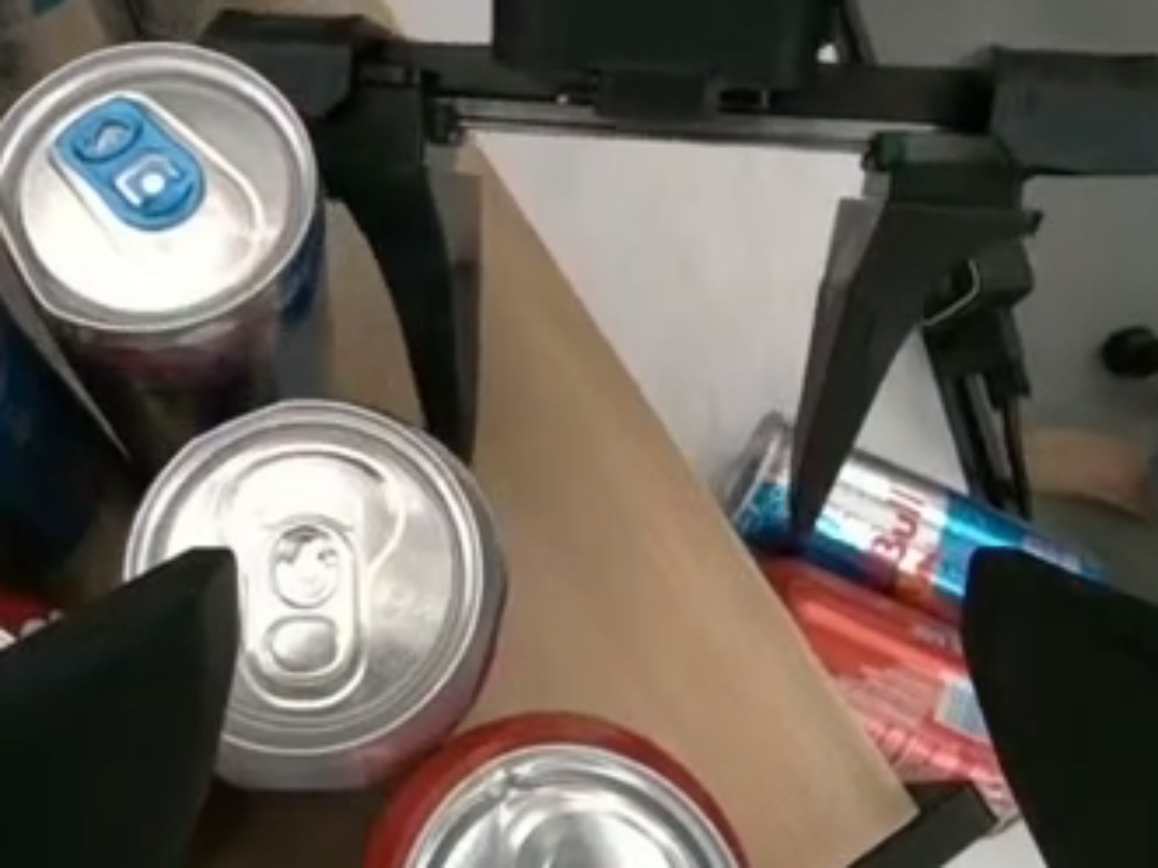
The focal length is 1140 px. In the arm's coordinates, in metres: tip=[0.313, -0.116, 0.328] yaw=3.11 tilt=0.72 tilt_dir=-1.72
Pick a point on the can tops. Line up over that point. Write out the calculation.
Can tops: at (302, 579)
Going straight down, the gripper lands at: (428, 771)
Error right in the picture ~ -0.031 m
Error up in the picture ~ 0.012 m
Picture right, in the arm's axes = (cos(yaw), sin(yaw)) = (cos(3.11), sin(3.11)) = (-1.000, 0.032)
Picture up, in the arm's axes = (-sin(yaw), cos(yaw)) = (-0.032, -1.000)
Move = error right * picture right + error up * picture up = -0.031 * (-1.000, 0.032) + 0.012 * (-0.032, -1.000) = (0.031, -0.013) m
New position = tip + move = (0.313, -0.116) + (0.031, -0.013) = (0.344, -0.129) m
Distance to move = sqrt(0.031**2 + (-0.013)**2) = 0.034 m
Lined up before the move (within 0.02 m)? 0.034 >= 0.02, so no
